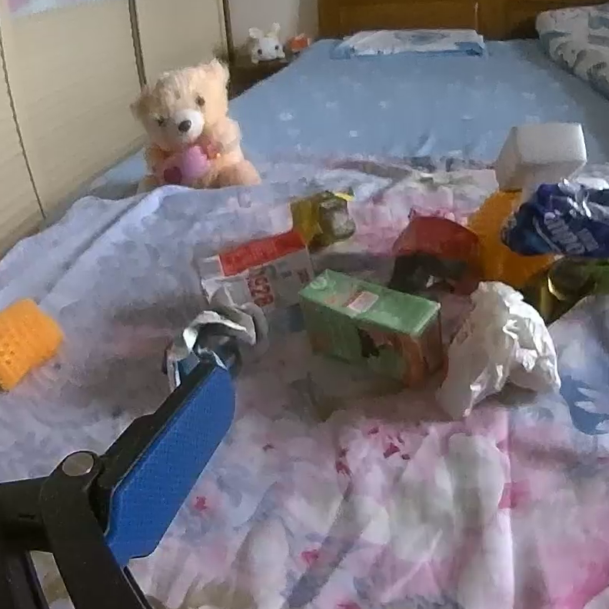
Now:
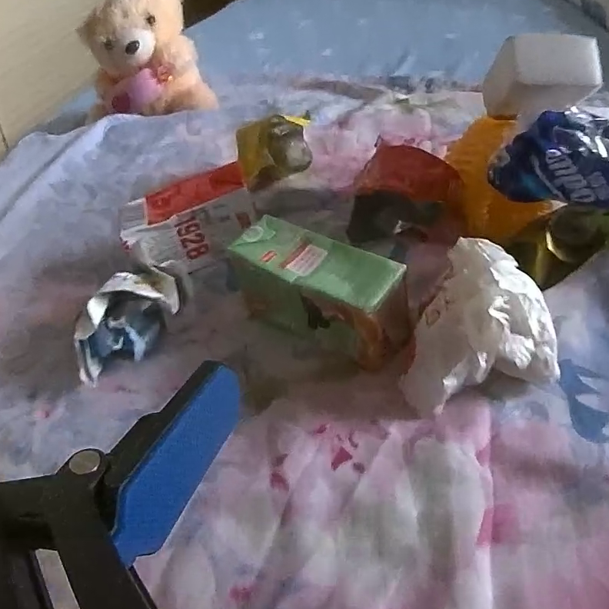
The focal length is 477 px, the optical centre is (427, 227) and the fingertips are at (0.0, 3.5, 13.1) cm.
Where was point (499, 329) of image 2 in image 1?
[511, 342]
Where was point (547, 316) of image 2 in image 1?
[548, 337]
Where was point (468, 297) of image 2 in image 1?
[487, 323]
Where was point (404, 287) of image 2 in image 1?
[438, 323]
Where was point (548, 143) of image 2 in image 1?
[545, 208]
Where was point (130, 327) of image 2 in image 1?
[216, 355]
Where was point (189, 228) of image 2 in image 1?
[258, 281]
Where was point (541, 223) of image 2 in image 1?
[544, 272]
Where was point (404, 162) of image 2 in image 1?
[435, 230]
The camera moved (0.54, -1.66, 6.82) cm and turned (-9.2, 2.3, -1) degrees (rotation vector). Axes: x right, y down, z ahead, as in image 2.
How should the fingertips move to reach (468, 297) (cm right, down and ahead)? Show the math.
Same point in image 1: (487, 323)
Lens distortion: small
Without the rotation = (487, 323) rotated by (9.2, -2.3, 1) degrees = (466, 246)
Shift in y = 246 − 297 = -51 px
Pixels from centre = 246 − 227 = 19 px
Depth = (focal length × move down − pixels from centre × move ahead) / shift = (477 × (-1.66) − 19 × 6.82) / (-51) = (-791.82 − 129.58) / (-51) = -921.4 / (-51) = 18.1 cm
Right of the camera = (x − centre x) × depth / focal length = (468 − 427) × 18.1 / 477 = 1.6 cm
Down from the camera = (y − centre y) × depth / focal length = (297 − 227) × 18.1 / 477 = 2.7 cm
From the fingertips = (right, down, depth) − fingertips = (1.6, 2.7, 18.1) − (0.0, 3.5, 13.1) = (1.6, -0.8, 5.0) cm
Between the fingers? no
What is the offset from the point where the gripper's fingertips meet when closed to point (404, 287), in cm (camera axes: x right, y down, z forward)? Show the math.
Same point in image 1: (438, 323)
Lens distortion: small
Without the rotation = (438, 323) rotated by (9.2, -2.3, 1) degrees = (418, 245)
Shift in y = 245 − 287 = -42 px
Pixels from centre = 245 − 227 = 18 px
Depth = (focal length × move down − pixels from centre × move ahead) / shift = (477 × (-1.66) − 18 × 6.82) / (-42) = (-791.82 − 122.76) / (-42) = -914.58 / (-42) = 21.8 cm
Right of the camera = (x − centre x) × depth / focal length = (404 − 427) × 21.8 / 477 = -1.1 cm
Down from the camera = (y − centre y) × depth / focal length = (287 − 227) × 21.8 / 477 = 2.7 cm
From the fingertips = (right, down, depth) − fingertips = (-1.1, 2.7, 21.8) − (0.0, 3.5, 13.1) = (-1.1, -0.8, 8.7) cm
Between the fingers? no
